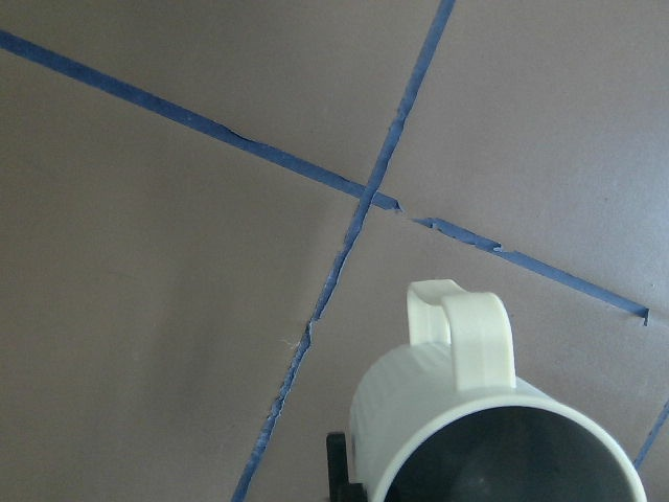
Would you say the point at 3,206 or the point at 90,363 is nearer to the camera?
the point at 3,206

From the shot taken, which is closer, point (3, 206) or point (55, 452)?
point (3, 206)

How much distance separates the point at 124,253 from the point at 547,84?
13.18 inches

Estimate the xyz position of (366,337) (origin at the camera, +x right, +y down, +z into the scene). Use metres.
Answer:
(0.025, 0.067, 0.387)

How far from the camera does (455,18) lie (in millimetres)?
344

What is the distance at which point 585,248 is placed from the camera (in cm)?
42.1

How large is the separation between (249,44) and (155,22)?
0.058 meters

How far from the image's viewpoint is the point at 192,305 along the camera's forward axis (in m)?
0.346

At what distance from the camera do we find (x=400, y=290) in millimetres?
385

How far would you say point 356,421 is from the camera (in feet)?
0.575

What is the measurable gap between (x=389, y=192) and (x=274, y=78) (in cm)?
11.5

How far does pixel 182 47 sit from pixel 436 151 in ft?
0.621

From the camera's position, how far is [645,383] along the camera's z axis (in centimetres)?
47.8

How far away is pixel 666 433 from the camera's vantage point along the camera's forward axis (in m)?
0.504

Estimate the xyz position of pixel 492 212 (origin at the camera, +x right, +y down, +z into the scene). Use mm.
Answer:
(126, -33, 389)

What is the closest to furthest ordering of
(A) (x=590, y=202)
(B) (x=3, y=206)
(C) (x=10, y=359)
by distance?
(B) (x=3, y=206), (C) (x=10, y=359), (A) (x=590, y=202)

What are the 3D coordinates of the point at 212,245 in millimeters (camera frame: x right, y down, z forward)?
(-85, -6, 339)

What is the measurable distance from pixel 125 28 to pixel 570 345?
0.432 metres

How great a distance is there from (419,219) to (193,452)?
0.818 feet

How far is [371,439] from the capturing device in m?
0.158

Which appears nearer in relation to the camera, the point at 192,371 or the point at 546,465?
the point at 546,465

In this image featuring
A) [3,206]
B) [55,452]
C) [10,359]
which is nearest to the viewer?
[3,206]

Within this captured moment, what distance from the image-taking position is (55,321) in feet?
1.066
